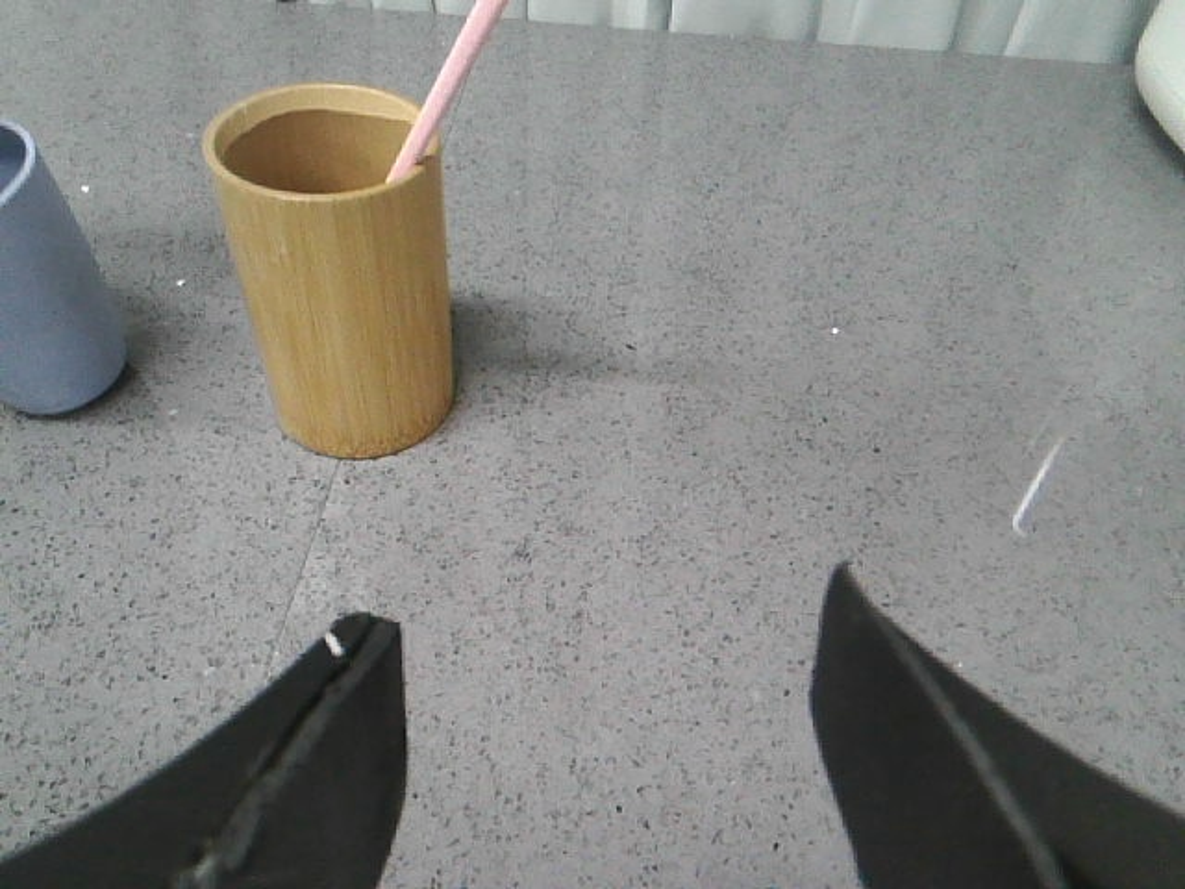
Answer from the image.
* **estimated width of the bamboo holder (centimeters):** 7.7
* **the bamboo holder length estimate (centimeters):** 15.0
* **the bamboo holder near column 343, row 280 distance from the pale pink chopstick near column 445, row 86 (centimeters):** 7.7
